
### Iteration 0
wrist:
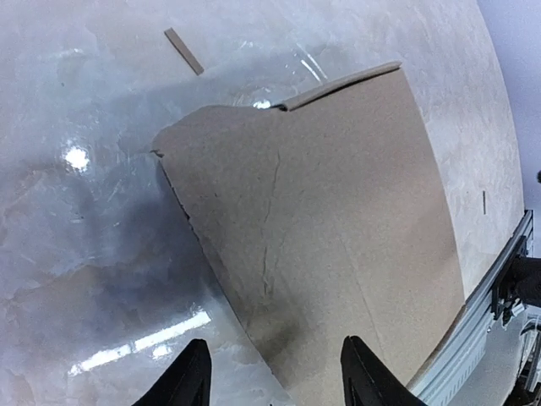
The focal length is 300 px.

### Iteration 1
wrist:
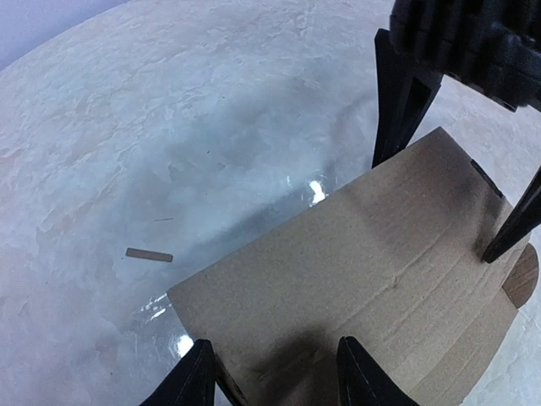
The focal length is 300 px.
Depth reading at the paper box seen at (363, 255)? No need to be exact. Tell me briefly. Around 120mm.
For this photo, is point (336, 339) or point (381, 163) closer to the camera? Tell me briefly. Going with point (336, 339).
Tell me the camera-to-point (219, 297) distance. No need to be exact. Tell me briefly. The camera is 107mm from point (219, 297).
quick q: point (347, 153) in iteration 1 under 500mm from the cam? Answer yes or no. Yes
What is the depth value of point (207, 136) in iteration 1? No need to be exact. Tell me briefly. Point (207, 136) in iteration 1 sits about 215mm away.
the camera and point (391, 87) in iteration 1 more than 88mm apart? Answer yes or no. Yes
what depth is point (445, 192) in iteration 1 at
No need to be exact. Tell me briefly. The depth is 140mm.
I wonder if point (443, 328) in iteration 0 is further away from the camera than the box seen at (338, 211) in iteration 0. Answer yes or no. Yes
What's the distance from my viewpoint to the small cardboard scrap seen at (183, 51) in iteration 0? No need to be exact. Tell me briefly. 136mm or so.
